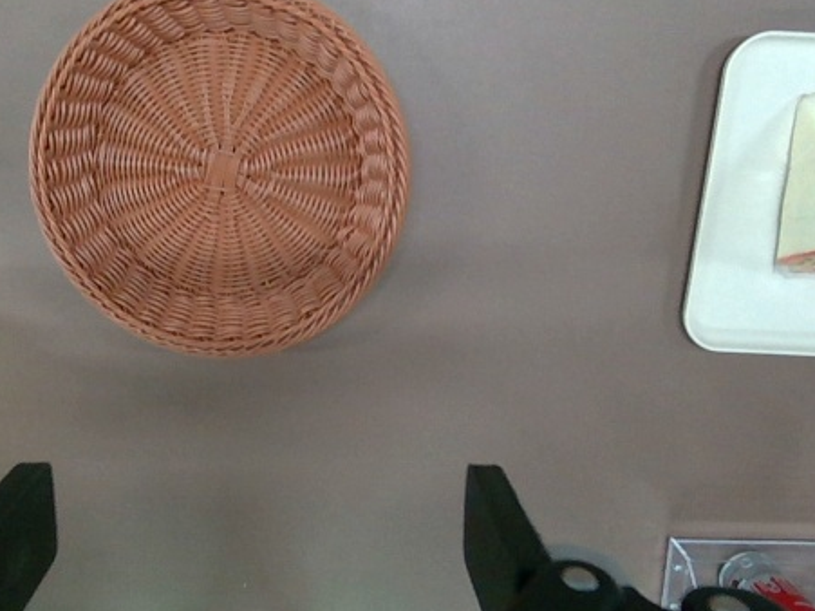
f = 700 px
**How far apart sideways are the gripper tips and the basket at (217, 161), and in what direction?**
left 6.7 cm

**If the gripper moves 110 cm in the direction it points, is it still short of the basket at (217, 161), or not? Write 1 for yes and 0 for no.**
0

